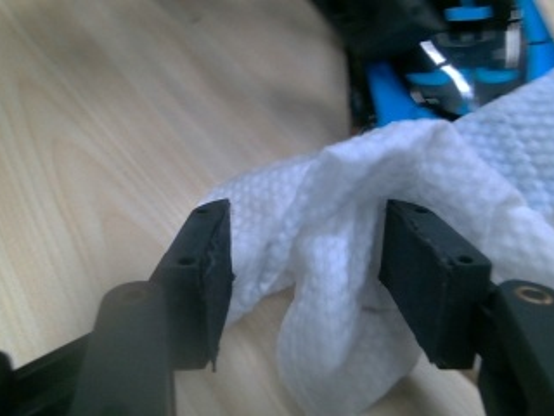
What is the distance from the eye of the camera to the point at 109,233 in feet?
0.431

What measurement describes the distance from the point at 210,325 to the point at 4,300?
3.75 inches

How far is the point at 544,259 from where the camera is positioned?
0.081 metres

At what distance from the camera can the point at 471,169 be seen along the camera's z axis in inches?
3.34

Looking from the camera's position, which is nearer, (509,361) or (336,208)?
(509,361)

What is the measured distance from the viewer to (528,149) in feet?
0.355

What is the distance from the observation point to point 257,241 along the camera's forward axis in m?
0.099

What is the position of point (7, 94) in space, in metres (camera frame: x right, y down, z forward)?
(-0.118, -0.050, 0.163)

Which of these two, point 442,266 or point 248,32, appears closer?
point 442,266

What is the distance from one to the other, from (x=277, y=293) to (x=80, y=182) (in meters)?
0.089

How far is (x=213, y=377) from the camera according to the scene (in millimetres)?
110

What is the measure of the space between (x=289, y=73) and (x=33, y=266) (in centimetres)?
11.9

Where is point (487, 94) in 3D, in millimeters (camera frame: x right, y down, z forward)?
(63, -34, 113)

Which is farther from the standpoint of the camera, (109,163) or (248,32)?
(248,32)

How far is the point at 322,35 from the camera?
16.0cm

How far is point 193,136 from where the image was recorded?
0.145 m

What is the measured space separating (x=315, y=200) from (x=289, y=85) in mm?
77
